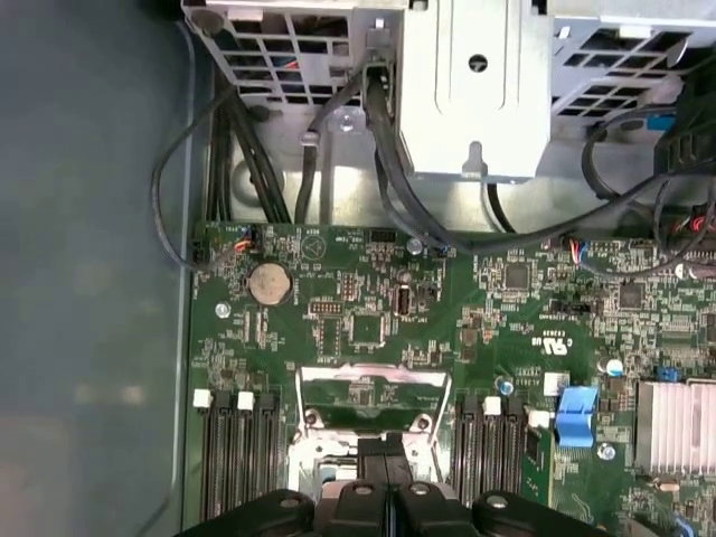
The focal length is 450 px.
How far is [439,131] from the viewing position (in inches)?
5.53

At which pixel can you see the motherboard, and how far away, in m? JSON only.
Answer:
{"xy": [336, 293], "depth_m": 0.222}

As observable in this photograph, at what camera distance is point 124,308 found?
0.163 m

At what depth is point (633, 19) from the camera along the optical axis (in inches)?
5.67

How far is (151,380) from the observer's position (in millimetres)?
188

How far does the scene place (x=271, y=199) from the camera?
0.233m

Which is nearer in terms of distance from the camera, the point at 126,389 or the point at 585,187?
the point at 126,389

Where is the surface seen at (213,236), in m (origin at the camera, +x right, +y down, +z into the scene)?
(-0.071, -0.018, 0.222)

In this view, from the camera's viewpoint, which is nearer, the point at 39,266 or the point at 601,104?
the point at 39,266

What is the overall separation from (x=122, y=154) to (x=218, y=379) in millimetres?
116

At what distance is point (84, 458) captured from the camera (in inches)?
5.56

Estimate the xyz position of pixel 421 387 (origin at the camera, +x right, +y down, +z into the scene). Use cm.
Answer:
(3.3, 5.7, 22.1)

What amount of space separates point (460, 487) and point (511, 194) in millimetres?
152

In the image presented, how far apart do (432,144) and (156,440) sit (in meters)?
0.169

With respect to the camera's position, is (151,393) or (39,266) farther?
(151,393)

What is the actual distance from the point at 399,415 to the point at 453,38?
167mm

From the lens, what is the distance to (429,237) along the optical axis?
0.179 meters

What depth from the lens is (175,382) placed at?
212mm
